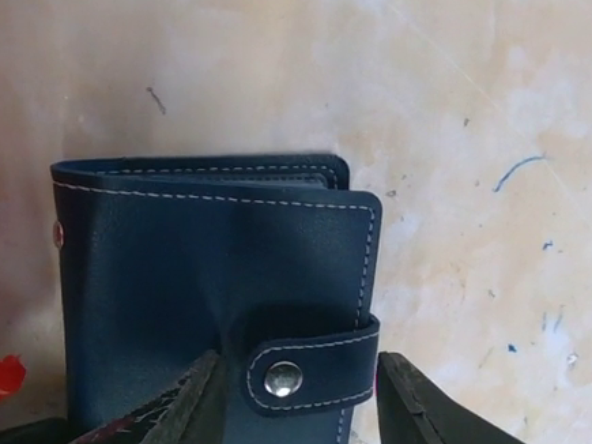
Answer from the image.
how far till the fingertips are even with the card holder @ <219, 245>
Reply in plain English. Measured along the approach axis, the fingertips are short of the card holder by 16 mm.
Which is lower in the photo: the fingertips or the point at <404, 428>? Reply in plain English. In the photo, the point at <404, 428> appears lower than the fingertips.
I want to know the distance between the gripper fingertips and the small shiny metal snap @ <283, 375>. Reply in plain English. From the fingertips, the distance to the small shiny metal snap @ <283, 375> comes to 7 mm.
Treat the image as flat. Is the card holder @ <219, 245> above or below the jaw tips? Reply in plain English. The card holder @ <219, 245> appears above the jaw tips in the image.
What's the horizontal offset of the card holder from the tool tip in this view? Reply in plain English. Relative to the jaws, the side-to-side position of the card holder is 20 mm to the left.
